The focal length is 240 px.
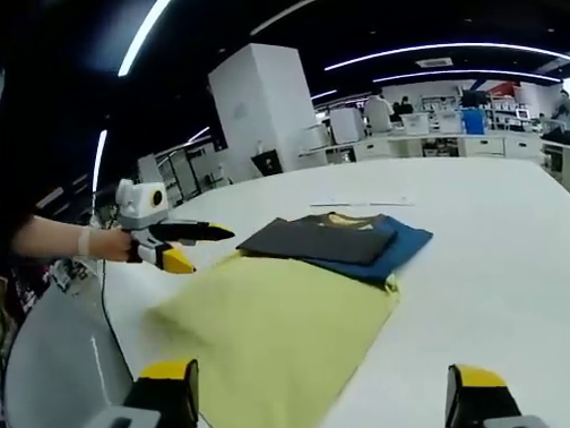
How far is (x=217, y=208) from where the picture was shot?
106.8 centimetres

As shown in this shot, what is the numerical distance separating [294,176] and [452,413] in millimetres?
1236

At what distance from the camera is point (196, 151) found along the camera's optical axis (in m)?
6.028

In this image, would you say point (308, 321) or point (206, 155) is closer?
point (308, 321)

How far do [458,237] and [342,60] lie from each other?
5438 mm

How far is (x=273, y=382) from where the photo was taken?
0.586 feet

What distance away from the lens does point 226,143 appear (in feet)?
11.813

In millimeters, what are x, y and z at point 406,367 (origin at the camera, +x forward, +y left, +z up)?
(148, -99, -125)

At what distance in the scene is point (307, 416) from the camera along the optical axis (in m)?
0.136

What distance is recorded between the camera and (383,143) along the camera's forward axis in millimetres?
2235

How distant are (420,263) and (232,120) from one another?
11.702 ft

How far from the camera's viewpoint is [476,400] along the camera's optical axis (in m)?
0.043

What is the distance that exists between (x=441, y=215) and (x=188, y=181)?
21.416ft

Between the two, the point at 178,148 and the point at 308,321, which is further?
the point at 178,148

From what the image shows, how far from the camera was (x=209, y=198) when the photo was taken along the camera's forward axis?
1523 mm

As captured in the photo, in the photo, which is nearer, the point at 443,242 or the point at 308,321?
the point at 308,321

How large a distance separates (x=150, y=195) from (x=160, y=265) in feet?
0.381

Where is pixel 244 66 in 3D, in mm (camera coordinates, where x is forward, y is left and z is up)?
(2874, 627, 2098)

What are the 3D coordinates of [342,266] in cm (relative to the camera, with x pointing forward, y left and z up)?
(32.1, -8.0, -7.3)

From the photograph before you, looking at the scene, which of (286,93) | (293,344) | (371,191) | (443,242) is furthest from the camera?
(286,93)

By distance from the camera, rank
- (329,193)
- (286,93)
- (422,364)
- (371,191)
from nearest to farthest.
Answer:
(422,364) → (371,191) → (329,193) → (286,93)

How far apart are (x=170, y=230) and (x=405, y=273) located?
1.164 feet

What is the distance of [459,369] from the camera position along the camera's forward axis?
0.213 ft
